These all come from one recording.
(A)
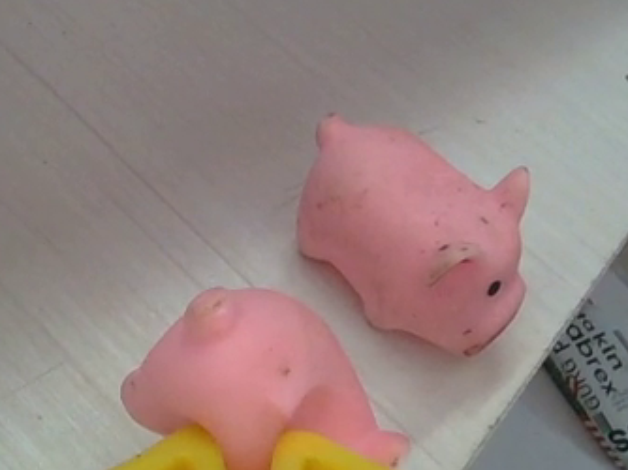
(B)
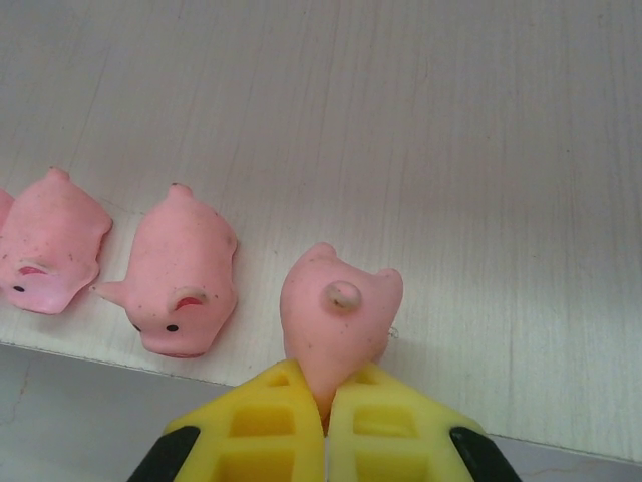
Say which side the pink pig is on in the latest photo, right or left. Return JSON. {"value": "left"}
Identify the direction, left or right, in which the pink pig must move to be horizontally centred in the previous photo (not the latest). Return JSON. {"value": "left"}
